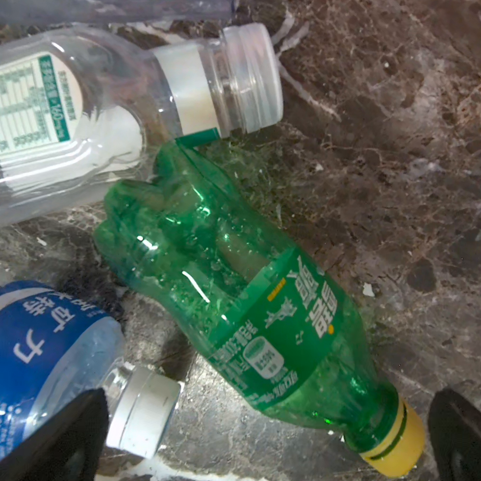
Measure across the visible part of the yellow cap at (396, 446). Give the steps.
Real size ≈ 2.7 cm
Edge pixels: (379, 471), (418, 417)
Size in pixels = √((418 - 379)² + (471 - 417)²) = 67 px
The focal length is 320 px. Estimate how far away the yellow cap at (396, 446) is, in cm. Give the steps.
Distance = focal length · real size / size in pixels = 320 · 2.7 / 67 = 12.9 cm
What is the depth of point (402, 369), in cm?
17.8
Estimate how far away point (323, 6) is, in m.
0.172
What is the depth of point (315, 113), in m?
0.174
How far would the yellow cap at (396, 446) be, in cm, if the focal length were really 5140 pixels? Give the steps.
Distance = focal length · real size / size in pixels = 5140 · 2.7 / 67 = 207.1 cm
